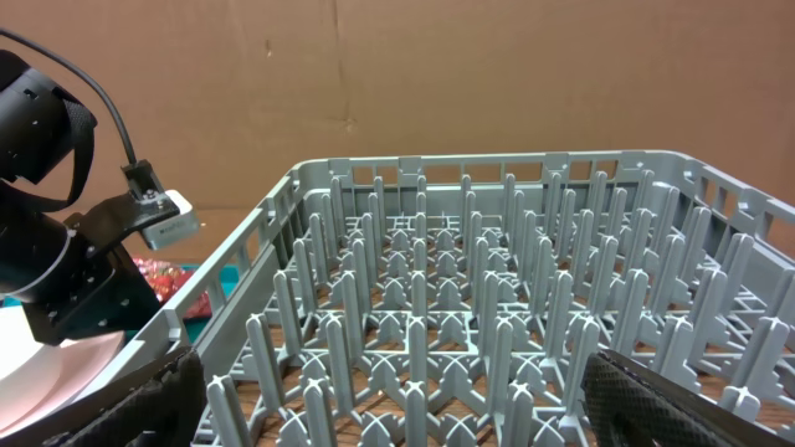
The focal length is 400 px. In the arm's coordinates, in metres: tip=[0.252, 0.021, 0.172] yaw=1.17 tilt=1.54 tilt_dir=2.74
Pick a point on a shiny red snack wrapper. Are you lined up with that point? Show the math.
Shiny red snack wrapper: pixel (167, 277)
Where the gripper would land if lowered straight down: below the image
Error right in the image ~ -0.255 m
Error up in the image ~ 0.291 m
Image right, in the arm's axes = (cos(yaw), sin(yaw)) = (cos(1.17), sin(1.17)) = (0.390, 0.921)
Image up, in the arm's axes = (-sin(yaw), cos(yaw)) = (-0.921, 0.390)
Move = error right * image right + error up * image up = -0.255 * (0.390, 0.921) + 0.291 * (-0.921, 0.390) = (-0.367, -0.121) m
Target = tip + move = (0.252, 0.021) + (-0.367, -0.121) = (-0.115, -0.100) m
Length of the move = sqrt((-0.367)**2 + (-0.121)**2) = 0.386 m
Lined up (within 0.02 m)? 0.386 >= 0.02, so no
